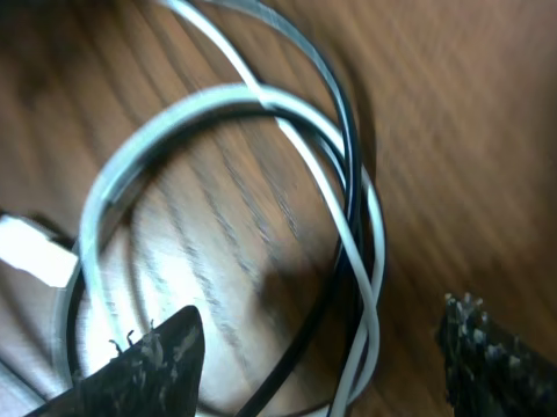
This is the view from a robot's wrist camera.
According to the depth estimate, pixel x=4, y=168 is 13.5 cm from the camera.
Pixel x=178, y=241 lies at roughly 12.4 cm from the camera.
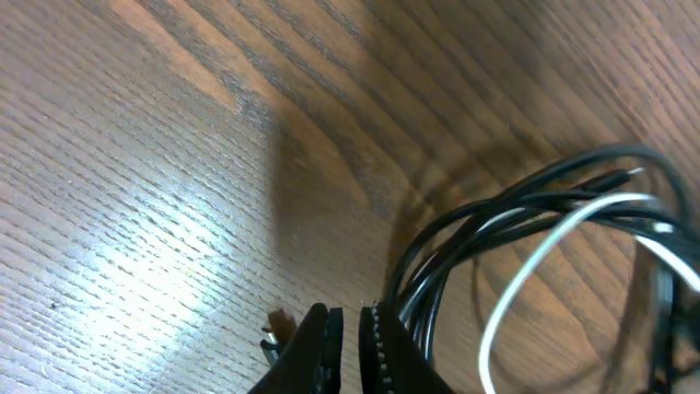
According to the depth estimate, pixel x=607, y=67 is 15.4 cm from the camera.
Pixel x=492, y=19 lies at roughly 14.1 cm from the camera.
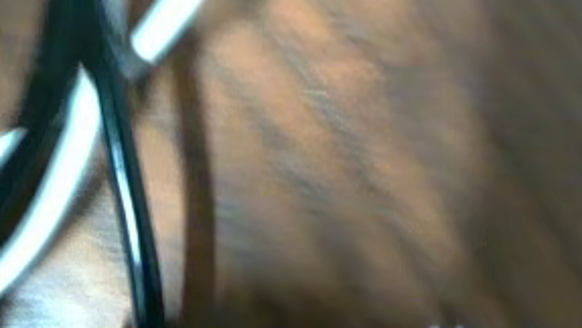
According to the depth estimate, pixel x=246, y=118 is 10.3 cm from the camera.
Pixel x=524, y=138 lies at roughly 10.7 cm from the camera.
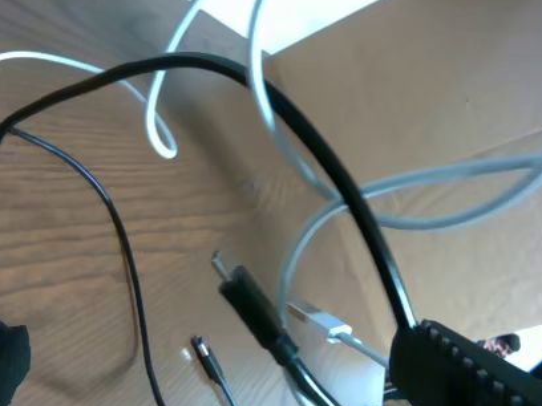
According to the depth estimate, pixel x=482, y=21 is 99.1 cm from the camera.
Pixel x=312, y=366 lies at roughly 59.7 cm from the camera.
